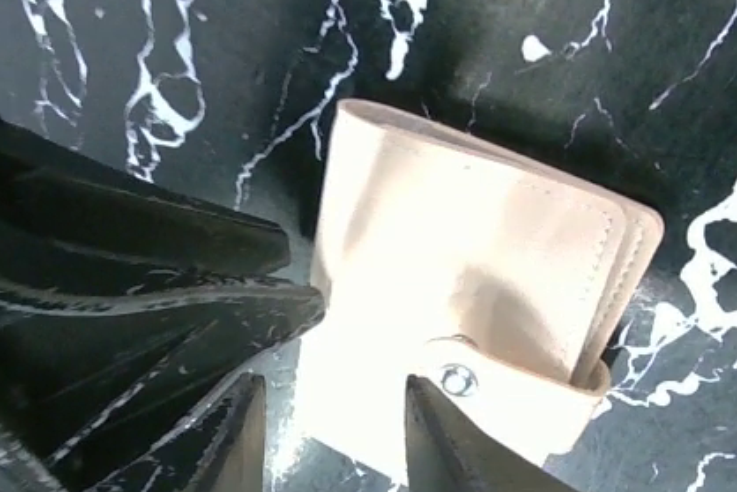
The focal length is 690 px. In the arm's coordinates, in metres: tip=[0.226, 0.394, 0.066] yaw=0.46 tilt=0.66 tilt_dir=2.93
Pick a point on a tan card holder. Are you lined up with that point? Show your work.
Tan card holder: pixel (473, 268)
Going straight down, the gripper lands at: (409, 325)
Gap right in the image ≈ 0.015 m
Gap up in the image ≈ 0.019 m
Image right, in the arm's axes = (cos(yaw), sin(yaw)) = (cos(0.46), sin(0.46)) = (0.896, 0.444)
Image up, in the arm's axes = (-sin(yaw), cos(yaw)) = (-0.444, 0.896)
Move = gap right × image right + gap up × image up = 0.015 × (0.896, 0.444) + 0.019 × (-0.444, 0.896) = (0.005, 0.024) m
New position = tip + move = (0.226, 0.394) + (0.005, 0.024) = (0.231, 0.418) m
Length of the move = √(0.005² + 0.024²) = 0.025 m
Lined up (within 0.02 m)? 0.025 ≥ 0.02, so no
